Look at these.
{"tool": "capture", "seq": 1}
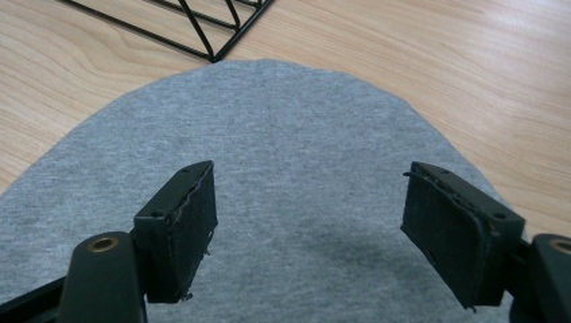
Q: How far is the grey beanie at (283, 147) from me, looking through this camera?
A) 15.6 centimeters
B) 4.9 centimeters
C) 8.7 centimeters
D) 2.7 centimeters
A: A
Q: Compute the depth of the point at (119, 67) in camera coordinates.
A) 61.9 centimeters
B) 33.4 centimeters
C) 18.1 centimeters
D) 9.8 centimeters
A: C
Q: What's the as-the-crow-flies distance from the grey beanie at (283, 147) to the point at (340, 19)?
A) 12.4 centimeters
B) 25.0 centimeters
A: A
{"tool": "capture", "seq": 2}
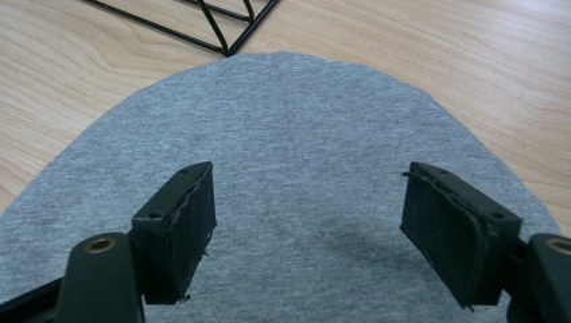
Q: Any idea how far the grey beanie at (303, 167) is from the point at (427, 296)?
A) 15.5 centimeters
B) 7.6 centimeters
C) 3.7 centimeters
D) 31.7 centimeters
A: B
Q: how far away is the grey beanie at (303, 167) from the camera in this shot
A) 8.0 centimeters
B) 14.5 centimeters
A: B
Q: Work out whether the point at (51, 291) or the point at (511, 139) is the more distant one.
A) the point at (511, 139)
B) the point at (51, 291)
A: A
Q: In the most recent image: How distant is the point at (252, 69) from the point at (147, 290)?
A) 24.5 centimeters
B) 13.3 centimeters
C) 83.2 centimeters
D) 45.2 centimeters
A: B
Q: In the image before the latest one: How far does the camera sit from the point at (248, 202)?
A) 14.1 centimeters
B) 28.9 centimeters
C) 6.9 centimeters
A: A
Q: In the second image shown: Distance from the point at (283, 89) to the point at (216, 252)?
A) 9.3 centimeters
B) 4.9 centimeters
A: A
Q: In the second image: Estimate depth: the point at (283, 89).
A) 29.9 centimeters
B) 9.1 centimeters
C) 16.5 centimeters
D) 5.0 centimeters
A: C
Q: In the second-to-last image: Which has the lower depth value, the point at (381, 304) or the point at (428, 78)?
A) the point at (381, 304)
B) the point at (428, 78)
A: A
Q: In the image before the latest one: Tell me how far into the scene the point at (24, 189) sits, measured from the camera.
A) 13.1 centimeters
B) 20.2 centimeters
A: A
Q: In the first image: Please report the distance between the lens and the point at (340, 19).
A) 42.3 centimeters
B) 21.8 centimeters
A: B
